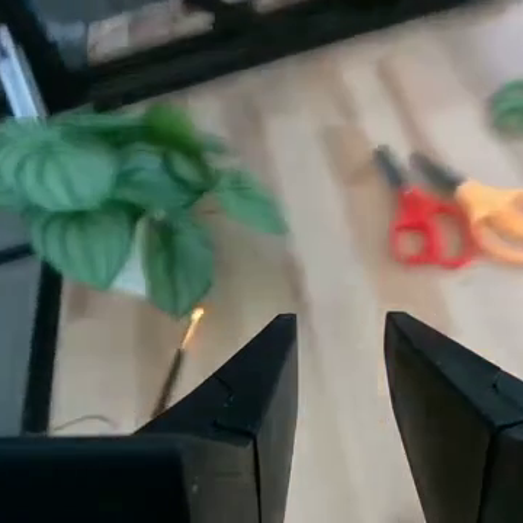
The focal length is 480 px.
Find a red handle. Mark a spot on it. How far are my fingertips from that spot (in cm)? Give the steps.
Where the fingertips would meet: at (350, 340), depth ≈ 10.9 cm
Red handle: at (422, 208), depth ≈ 34.4 cm
Ahead = object depth − fingertip depth = 34.4 − 10.9 = 23.5 cm
Right of the fingertips ≈ 7.5 cm
Down from the fingertips ≈ -5.6 cm
Total distance = √(ahead² + right² + down²) = √(23.5² + 7.5² + (-5.6)²) = 25.3 cm
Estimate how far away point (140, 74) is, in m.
0.48
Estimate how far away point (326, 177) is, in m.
0.38
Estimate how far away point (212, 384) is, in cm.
7.1
